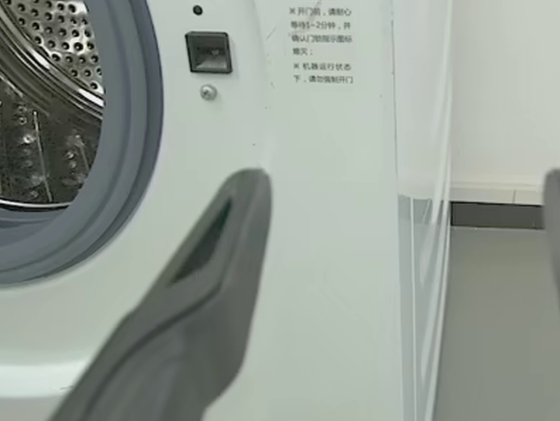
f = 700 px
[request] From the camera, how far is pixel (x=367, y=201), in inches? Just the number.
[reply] 14.6
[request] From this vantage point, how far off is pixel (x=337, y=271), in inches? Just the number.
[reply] 15.8
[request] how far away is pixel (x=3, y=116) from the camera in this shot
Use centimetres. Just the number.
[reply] 82.2
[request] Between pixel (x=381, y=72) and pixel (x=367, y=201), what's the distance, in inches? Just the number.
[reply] 2.9
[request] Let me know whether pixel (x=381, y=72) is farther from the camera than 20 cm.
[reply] Yes.
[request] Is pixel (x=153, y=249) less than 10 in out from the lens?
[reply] No.
